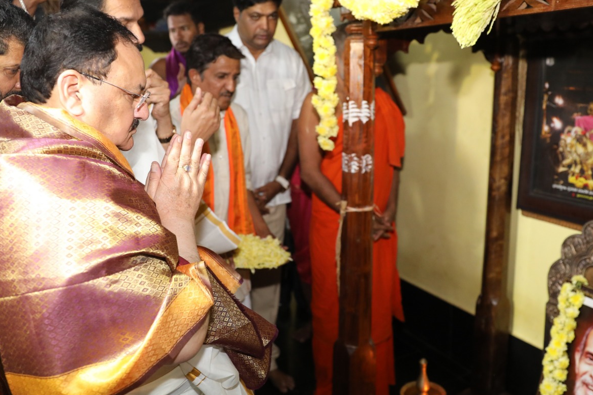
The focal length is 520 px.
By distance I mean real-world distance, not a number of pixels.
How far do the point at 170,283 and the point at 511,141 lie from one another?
8.18 ft

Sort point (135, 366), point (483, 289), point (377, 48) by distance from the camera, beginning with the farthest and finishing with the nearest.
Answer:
1. point (483, 289)
2. point (377, 48)
3. point (135, 366)

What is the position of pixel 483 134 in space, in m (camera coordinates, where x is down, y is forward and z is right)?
(-0.43, 3.48, 1.28)

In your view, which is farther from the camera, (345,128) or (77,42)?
(345,128)

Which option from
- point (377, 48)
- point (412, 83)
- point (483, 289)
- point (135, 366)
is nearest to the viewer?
point (135, 366)

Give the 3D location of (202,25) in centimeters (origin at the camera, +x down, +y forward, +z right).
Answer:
(-175, 518, -95)

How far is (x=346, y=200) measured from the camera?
9.07 ft

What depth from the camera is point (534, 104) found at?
10.1 ft

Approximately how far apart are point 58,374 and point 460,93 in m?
3.14

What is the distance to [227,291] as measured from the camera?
172cm

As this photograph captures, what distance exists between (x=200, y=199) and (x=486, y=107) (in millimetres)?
2442

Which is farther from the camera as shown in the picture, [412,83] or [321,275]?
[412,83]

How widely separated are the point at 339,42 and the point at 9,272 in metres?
3.18

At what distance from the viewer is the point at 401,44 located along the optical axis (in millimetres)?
2718

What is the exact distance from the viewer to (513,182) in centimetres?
333

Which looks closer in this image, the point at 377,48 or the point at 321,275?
the point at 377,48

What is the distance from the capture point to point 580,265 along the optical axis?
2719 millimetres

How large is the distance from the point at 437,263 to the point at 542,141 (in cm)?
133

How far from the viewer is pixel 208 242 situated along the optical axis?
96.6 inches

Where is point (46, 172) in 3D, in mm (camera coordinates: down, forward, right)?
(-64, 1305, -625)

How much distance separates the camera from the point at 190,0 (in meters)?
6.56

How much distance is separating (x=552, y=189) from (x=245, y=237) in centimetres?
187

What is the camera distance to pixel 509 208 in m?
3.22
